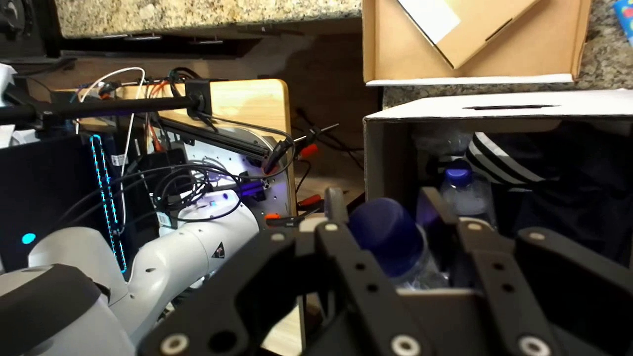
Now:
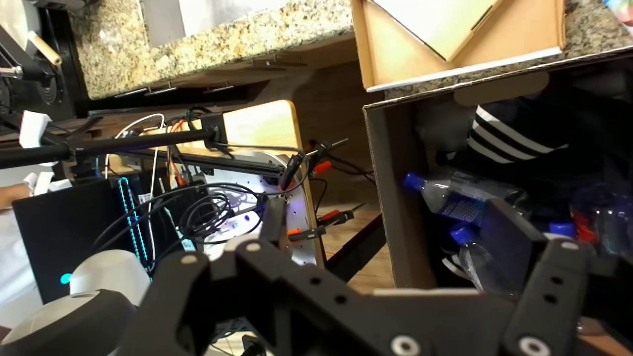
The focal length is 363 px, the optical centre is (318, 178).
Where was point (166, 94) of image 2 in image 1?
[148, 41]
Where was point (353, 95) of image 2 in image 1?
[350, 68]
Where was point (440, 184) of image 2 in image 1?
hidden
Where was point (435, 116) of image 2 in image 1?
[434, 129]
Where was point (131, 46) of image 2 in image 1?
out of view
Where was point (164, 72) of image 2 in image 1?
[148, 23]
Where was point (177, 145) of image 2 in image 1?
[157, 111]
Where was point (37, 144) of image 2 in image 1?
[1, 102]
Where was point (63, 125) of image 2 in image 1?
[30, 62]
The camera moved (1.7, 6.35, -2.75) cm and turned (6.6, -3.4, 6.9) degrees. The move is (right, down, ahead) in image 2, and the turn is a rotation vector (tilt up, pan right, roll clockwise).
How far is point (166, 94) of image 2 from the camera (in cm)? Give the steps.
Match in image 1: (148, 41)
Lens distortion: small
Corrected for the turn = (148, 41) rotated by (-6.6, 3.4, -6.9) degrees = (167, 108)
Shift in y = 108 − 94 = 14 px
Pixels from centre = 108 − 178 = -70 px
Depth = (focal length × move down − pixels from centre × move ahead) / shift = (363 × 6.35 − (-70) × (-2.75)) / 14 = (2305.05 − 192.5) / 14 = 2112.55 / 14 = 150.9 cm
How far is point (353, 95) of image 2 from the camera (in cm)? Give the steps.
Match in image 1: (350, 68)
Lens distortion: small
Corrected for the turn = (350, 68) rotated by (-6.6, 3.4, -6.9) degrees = (360, 107)
Shift in y = 107 − 95 = 12 px
Pixels from centre = 107 − 178 = -71 px
Depth = (focal length × move down − pixels from centre × move ahead) / shift = (363 × 6.35 − (-71) × (-2.75)) / 12 = (2305.05 − 195.25) / 12 = 2109.8 / 12 = 175.8 cm
